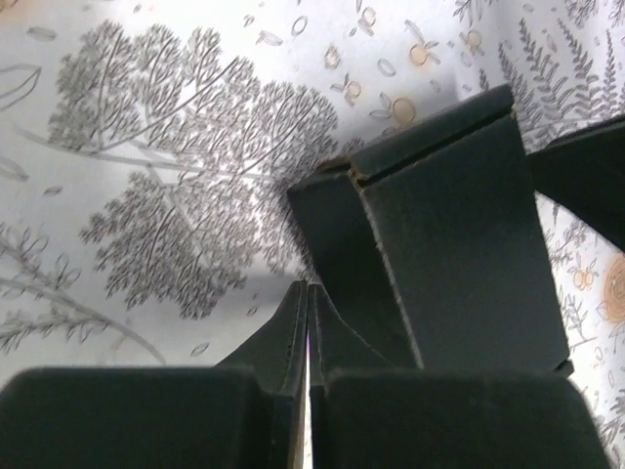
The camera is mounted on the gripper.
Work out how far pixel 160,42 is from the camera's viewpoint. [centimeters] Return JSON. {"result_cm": 12.6}
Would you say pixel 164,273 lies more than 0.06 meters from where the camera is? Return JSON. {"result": true}
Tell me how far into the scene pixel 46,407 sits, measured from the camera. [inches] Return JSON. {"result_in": 1.3}
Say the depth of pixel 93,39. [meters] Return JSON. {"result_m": 0.118}
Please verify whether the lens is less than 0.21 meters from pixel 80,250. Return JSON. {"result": true}
